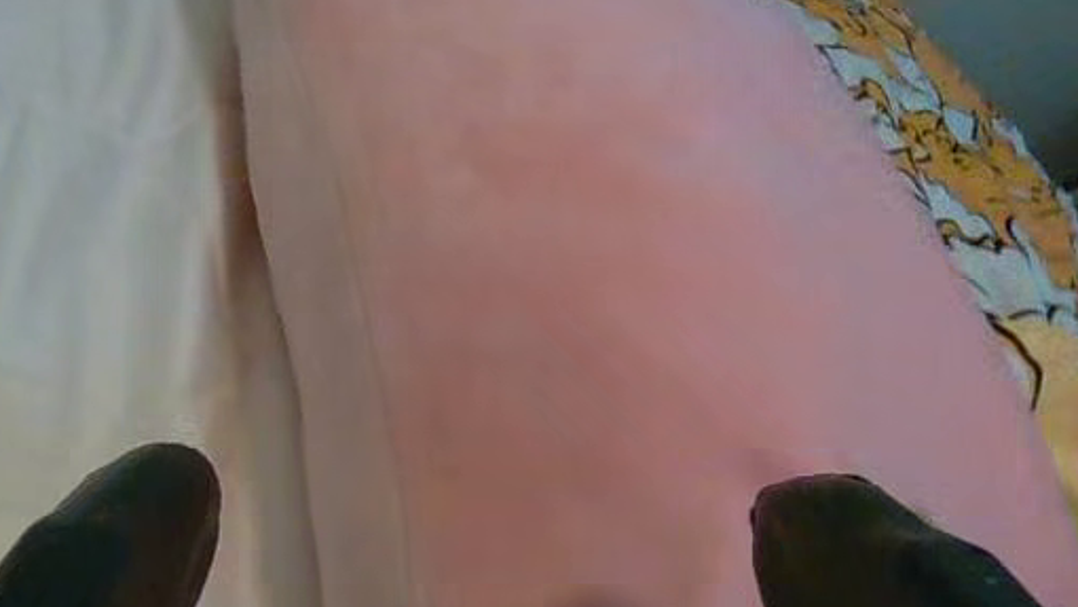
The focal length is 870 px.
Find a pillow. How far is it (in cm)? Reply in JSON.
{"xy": [611, 278], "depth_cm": 16.0}
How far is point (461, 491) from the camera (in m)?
0.151
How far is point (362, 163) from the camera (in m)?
0.194
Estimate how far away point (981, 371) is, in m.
0.193
